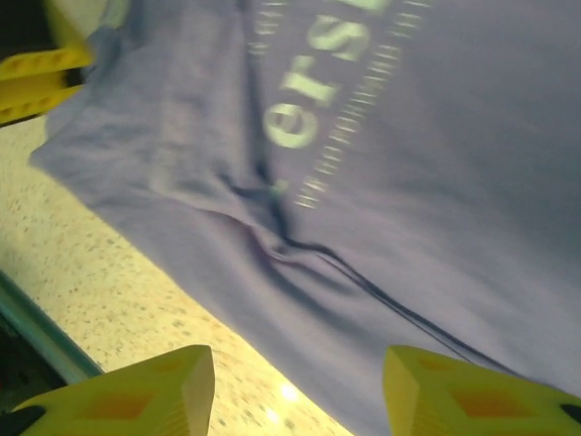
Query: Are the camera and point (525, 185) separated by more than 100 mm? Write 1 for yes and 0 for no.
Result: 1
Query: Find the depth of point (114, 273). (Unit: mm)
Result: It's 298 mm away.
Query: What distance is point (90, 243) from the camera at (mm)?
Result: 311 mm from the camera.
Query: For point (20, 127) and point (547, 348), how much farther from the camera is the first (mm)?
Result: My estimate is 181 mm.
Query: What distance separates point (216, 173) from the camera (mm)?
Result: That's 265 mm.
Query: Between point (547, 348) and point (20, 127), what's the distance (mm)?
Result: Around 434 mm.
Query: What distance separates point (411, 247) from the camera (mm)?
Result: 209 mm.
